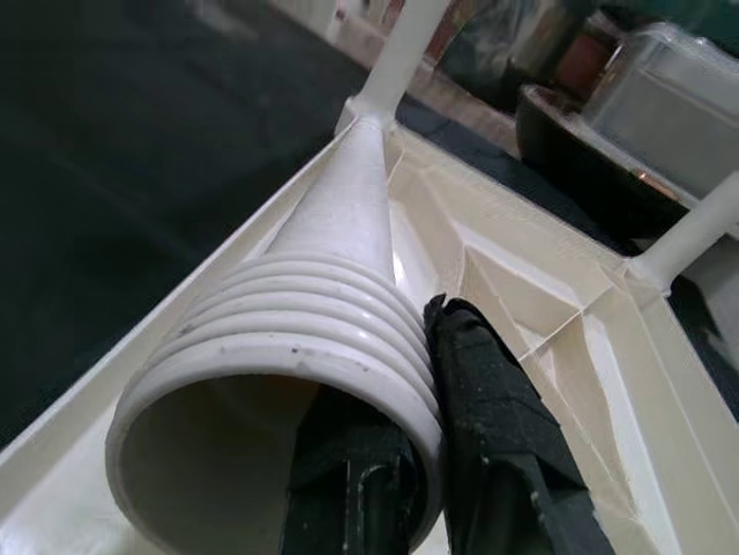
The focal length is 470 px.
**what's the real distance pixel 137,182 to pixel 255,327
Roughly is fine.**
10 inches.

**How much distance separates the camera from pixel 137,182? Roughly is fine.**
11 inches.

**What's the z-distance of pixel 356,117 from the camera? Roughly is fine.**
16 inches.

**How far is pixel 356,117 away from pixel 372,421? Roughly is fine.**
15 inches.

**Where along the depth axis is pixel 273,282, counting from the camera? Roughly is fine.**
3 inches.

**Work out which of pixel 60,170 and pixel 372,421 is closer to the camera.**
Pixel 372,421.

